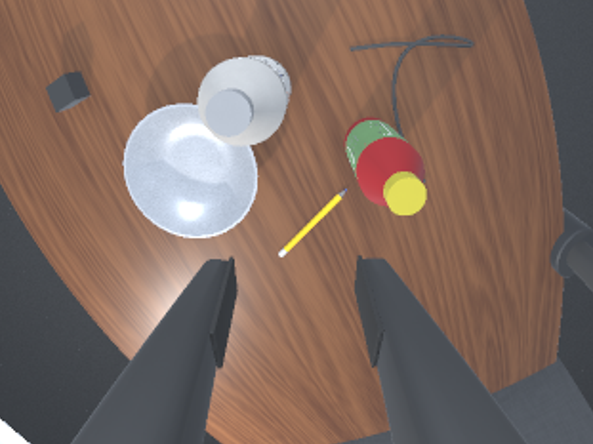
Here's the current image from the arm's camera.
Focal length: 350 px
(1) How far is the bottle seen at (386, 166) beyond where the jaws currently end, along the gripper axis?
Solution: about 17.2cm
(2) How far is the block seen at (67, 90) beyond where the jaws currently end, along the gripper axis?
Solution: about 27.2cm
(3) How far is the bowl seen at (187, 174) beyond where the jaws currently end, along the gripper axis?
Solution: about 30.0cm
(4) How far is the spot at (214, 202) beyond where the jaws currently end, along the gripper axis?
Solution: about 29.3cm
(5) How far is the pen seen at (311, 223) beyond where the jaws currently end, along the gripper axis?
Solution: about 29.3cm
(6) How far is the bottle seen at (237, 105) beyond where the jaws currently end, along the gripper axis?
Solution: about 14.0cm
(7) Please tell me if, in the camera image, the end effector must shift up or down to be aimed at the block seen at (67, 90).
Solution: up
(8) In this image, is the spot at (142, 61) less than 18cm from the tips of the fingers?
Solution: no
